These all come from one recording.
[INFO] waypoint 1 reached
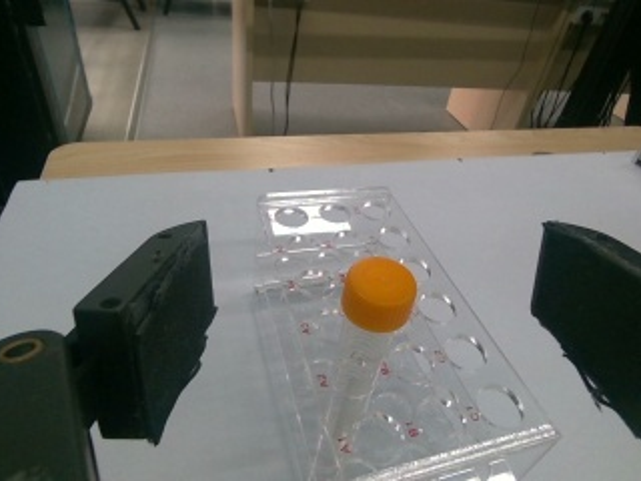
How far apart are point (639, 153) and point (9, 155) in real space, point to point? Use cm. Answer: 137.9 centimetres.
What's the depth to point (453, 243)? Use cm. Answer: 34.2 centimetres.
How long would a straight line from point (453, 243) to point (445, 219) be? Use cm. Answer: 3.1 centimetres.
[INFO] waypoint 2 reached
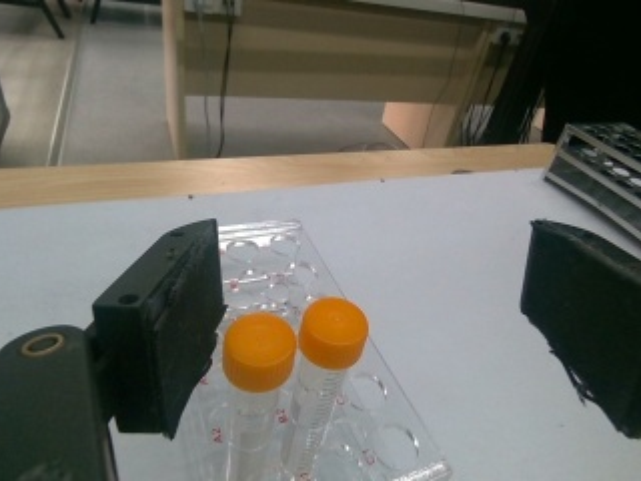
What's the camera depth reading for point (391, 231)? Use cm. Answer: 39.2 centimetres.
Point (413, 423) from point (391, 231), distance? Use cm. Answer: 24.0 centimetres.
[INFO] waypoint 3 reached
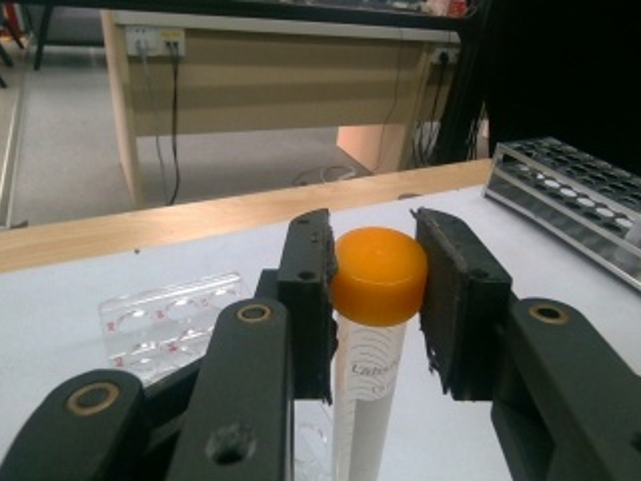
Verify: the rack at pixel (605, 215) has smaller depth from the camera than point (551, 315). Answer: No.
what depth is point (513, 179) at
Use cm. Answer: 51.7 centimetres.
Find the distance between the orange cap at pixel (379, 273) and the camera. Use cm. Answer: 9.5 centimetres.
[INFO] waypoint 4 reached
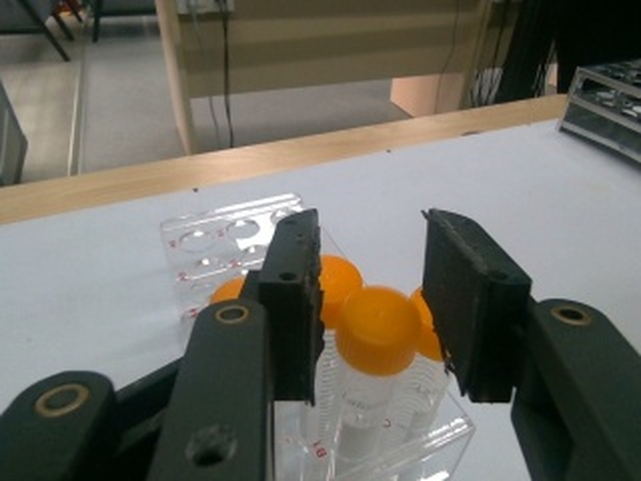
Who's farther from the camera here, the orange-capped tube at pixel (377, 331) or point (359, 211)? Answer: Point (359, 211).
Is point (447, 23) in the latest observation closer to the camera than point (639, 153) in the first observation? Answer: No.
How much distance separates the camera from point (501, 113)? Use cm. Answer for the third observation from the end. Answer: 151.2 centimetres.
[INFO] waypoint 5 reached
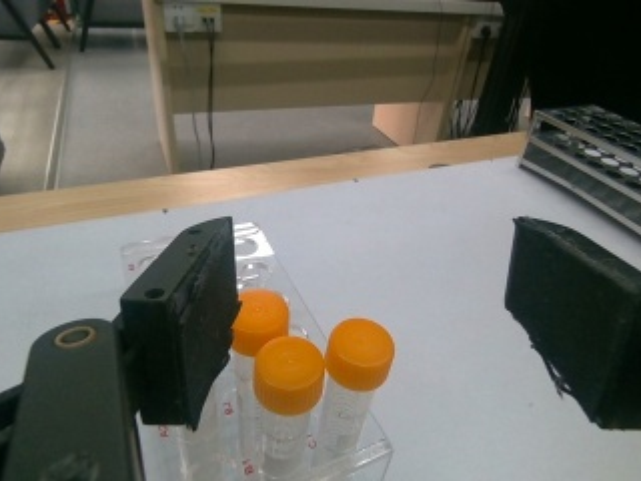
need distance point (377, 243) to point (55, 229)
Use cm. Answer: 27.1 centimetres.
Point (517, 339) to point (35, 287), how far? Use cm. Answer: 34.2 centimetres.
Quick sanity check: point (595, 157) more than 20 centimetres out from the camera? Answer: Yes.
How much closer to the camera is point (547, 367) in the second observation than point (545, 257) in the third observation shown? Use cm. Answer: 16.2 centimetres.
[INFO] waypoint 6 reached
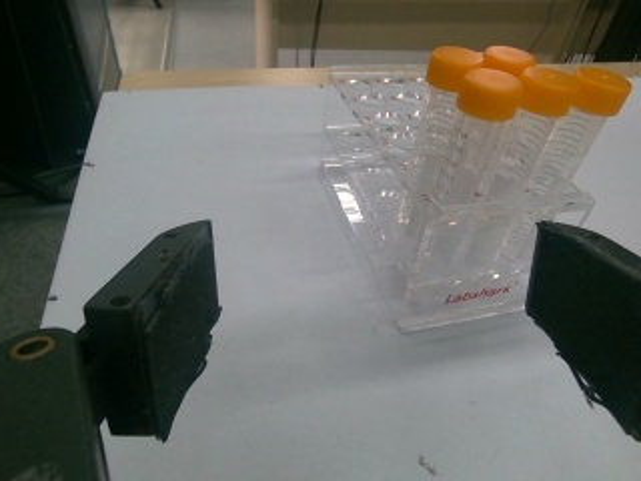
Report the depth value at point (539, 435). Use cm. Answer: 17.9 centimetres.
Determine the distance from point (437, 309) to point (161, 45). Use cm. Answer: 261.9 centimetres.
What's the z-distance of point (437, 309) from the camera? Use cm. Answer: 21.2 centimetres.
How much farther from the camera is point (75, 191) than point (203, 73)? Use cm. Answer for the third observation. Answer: 33.6 centimetres.
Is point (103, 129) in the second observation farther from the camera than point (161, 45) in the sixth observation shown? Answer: No.
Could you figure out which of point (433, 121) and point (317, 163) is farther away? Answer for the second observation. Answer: Point (433, 121).
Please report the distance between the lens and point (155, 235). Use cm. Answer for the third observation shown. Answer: 44.2 centimetres.
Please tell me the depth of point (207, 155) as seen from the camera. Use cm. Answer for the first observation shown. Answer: 44.0 centimetres.
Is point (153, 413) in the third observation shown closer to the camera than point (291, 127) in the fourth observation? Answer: Yes.
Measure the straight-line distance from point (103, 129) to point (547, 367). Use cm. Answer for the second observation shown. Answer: 201.1 centimetres.
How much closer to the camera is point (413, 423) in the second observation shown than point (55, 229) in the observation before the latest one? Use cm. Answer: 19.4 centimetres.
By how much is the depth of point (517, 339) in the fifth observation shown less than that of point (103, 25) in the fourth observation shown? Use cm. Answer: 325.7 centimetres.
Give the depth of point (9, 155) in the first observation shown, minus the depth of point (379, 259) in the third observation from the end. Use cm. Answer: 84.6 centimetres.
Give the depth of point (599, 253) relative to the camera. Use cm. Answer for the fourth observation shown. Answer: 33.1 centimetres.
